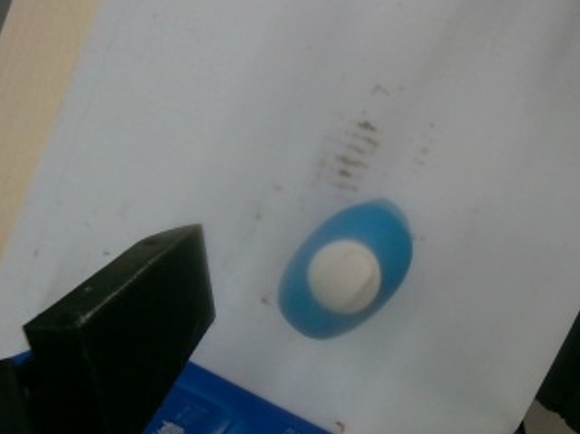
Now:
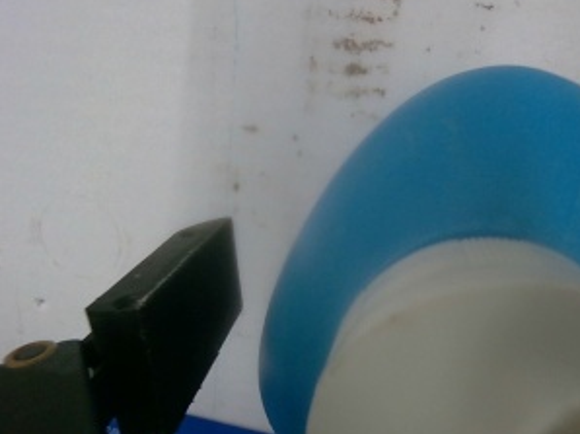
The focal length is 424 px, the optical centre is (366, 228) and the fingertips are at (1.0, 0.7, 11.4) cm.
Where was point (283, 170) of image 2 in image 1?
[288, 215]
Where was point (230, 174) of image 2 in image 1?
[257, 208]
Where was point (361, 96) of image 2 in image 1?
[344, 187]
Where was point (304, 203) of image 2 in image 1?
[295, 237]
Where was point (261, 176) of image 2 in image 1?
[275, 215]
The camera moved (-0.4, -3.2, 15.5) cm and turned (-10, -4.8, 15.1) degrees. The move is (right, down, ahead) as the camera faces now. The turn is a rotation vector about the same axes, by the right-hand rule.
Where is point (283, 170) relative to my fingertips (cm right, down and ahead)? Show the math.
In image 1: (288, 215)
Lens distortion: small
With the camera's turn undone = (288, 215) rotated by (10, 4.8, -15.1) degrees = (313, 158)
Parallax in x = 313 - 283 = 30 px
Pixels from centre = 313 - 366 = -53 px
Depth = (focal length * move right - pixels from centre * move ahead) / parallax = (424 * (-0.4) - (-53) * 15.5) / 30 = (-169.6 - (-821.5)) / 30 = 651.9 / 30 = 21.7 cm
Right of the camera = (x - centre x) * depth / focal length = (283 - 366) * 21.7 / 424 = -4.2 cm
Down from the camera = (y - centre y) * depth / focal length = (170 - 228) * 21.7 / 424 = -3.0 cm
From the fingertips = (right, down, depth) - fingertips = (-4.2, -3.0, 21.7) - (1.0, 0.7, 11.4) = (-5.2, -3.7, 10.3) cm
Between the fingers? no
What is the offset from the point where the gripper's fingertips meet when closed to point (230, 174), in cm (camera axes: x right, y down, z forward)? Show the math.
In image 1: (257, 208)
Lens distortion: small
With the camera's turn undone = (257, 208) rotated by (10, 4.8, -15.1) degrees = (281, 159)
Parallax in x = 281 - 230 = 51 px
Pixels from centre = 281 - 366 = -85 px
Depth = (focal length * move right - pixels from centre * move ahead) / parallax = (424 * (-0.4) - (-85) * 15.5) / 51 = (-169.6 - (-1317.5)) / 51 = 1147.9 / 51 = 22.5 cm
Right of the camera = (x - centre x) * depth / focal length = (230 - 366) * 22.5 / 424 = -7.2 cm
Down from the camera = (y - centre y) * depth / focal length = (174 - 228) * 22.5 / 424 = -2.9 cm
From the fingertips = (right, down, depth) - fingertips = (-7.2, -2.9, 22.5) - (1.0, 0.7, 11.4) = (-8.2, -3.6, 11.1) cm
Between the fingers? no
